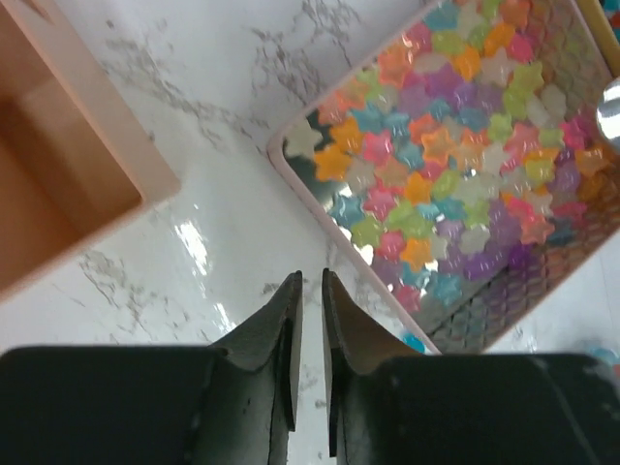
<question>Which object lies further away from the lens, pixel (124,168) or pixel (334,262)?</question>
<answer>pixel (334,262)</answer>
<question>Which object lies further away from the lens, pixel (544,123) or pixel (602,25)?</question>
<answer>pixel (544,123)</answer>
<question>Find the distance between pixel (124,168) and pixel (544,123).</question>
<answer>9.7 in</answer>
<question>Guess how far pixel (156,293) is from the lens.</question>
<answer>8.9 in</answer>
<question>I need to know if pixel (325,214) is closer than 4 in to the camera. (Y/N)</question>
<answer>N</answer>
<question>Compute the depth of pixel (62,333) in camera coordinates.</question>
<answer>8.6 in</answer>
